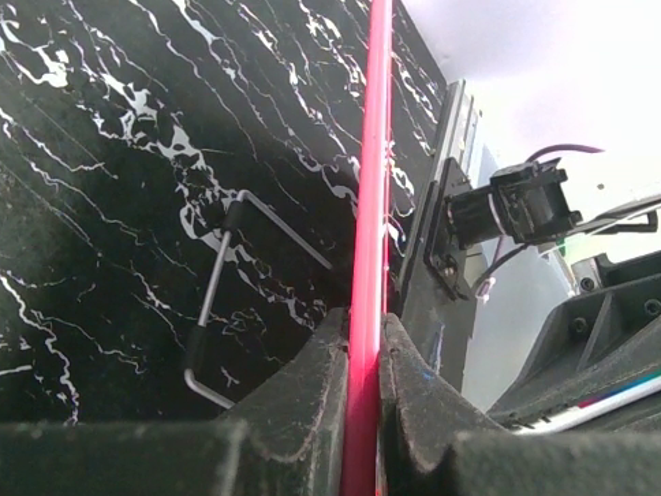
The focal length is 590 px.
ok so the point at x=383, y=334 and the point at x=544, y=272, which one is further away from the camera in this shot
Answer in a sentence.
The point at x=544, y=272 is deeper.
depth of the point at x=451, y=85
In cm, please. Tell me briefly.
Close to 86.8 cm.
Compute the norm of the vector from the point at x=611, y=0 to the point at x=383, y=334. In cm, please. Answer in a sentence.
They're about 79.4 cm apart.
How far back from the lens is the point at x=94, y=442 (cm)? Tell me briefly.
Close to 3.4 cm.
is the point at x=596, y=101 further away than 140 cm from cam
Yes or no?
no
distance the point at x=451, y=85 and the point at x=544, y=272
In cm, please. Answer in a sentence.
I get 35.1 cm.
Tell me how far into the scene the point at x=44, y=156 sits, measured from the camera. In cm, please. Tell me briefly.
About 30.1 cm from the camera.
